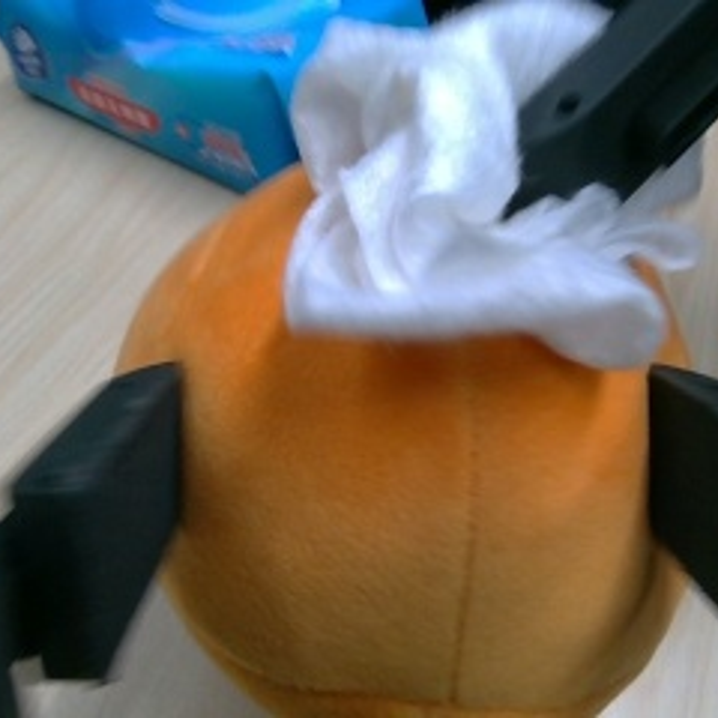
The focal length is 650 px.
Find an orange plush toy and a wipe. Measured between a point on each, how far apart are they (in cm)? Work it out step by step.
Orange plush toy: pixel (420, 569), depth ≈ 8.4 cm
Wipe: pixel (411, 264), depth ≈ 6.9 cm
Difference across the image ≈ 3.8 cm
Depth difference = 8.4 - 6.9 = 1.5 cm
Total distance = √(difference across the image² + depth difference²) = √(3.8² + 1.5²) = 4.1 cm
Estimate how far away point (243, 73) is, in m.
0.25
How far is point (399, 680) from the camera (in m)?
0.09
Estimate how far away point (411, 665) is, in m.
0.09
